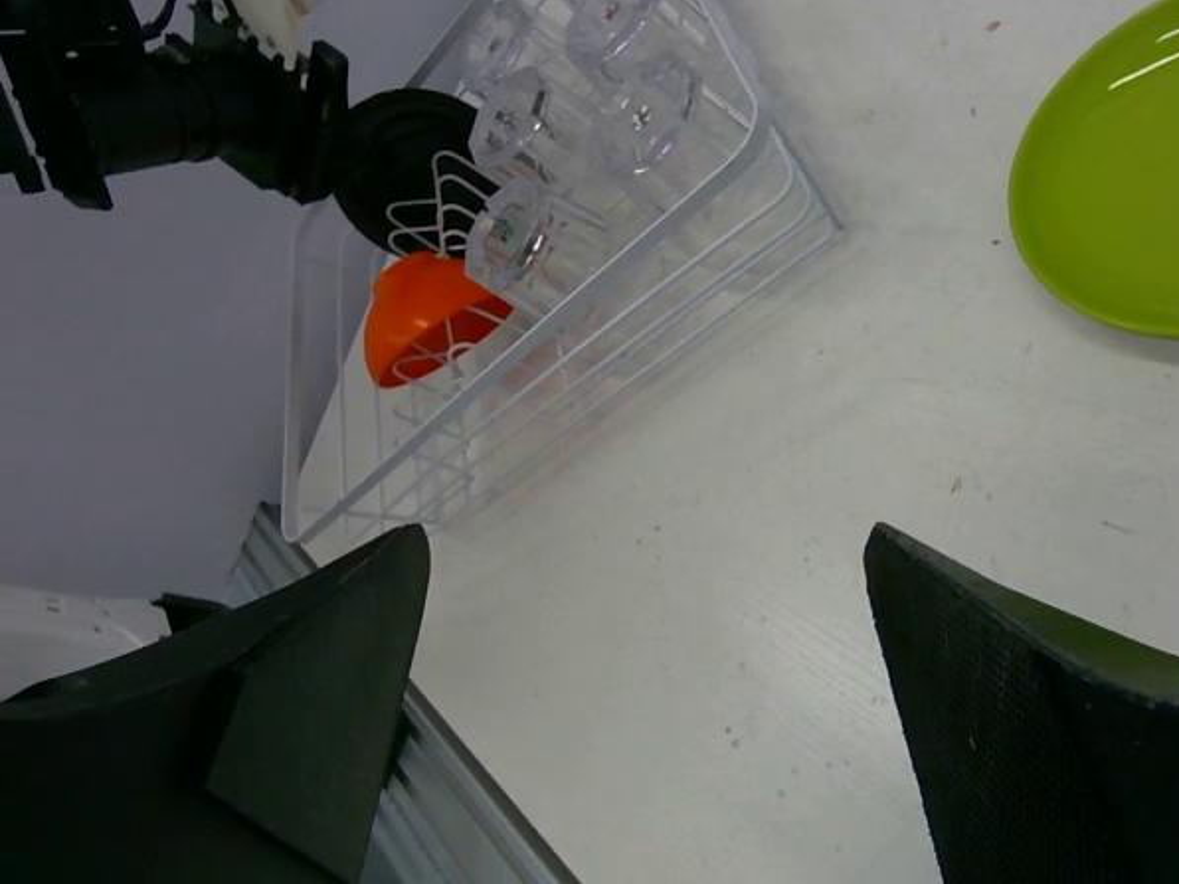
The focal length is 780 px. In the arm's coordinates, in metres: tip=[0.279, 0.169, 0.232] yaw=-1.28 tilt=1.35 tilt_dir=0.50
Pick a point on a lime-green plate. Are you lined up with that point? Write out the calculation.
Lime-green plate: at (1140, 163)
Spot straight below the gripper: (1027, 630)
Error right in the picture ≈ 0.079 m
Error up in the picture ≈ 0.173 m
Picture right, in the arm's axes = (cos(yaw), sin(yaw)) = (cos(-1.28), sin(-1.28)) = (0.287, -0.958)
Picture up, in the arm's axes = (-sin(yaw), cos(yaw)) = (0.958, 0.287)
Move = error right × picture right + error up × picture up = 0.079 × (0.287, -0.958) + 0.173 × (0.958, 0.287) = (0.188, -0.026) m
Goal = tip + move = (0.279, 0.169) + (0.188, -0.026) = (0.467, 0.143) m
Length of the move = √(0.188² + (-0.026)²) = 0.190 m
Lined up (within 0.02 m)? 0.190 ≥ 0.02, so no
